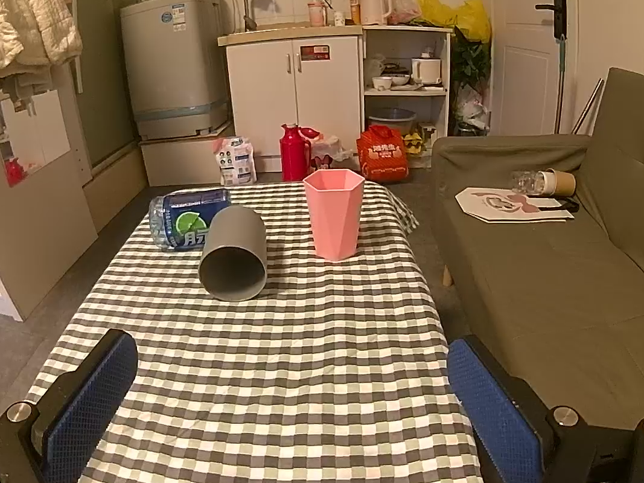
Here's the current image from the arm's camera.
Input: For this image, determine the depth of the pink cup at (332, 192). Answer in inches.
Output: 15.5 inches.
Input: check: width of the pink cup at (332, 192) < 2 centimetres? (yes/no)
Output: No.
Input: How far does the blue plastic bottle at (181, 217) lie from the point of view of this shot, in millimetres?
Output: 462 millimetres.
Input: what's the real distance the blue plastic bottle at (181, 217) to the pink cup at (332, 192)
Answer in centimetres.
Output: 19.9 centimetres.
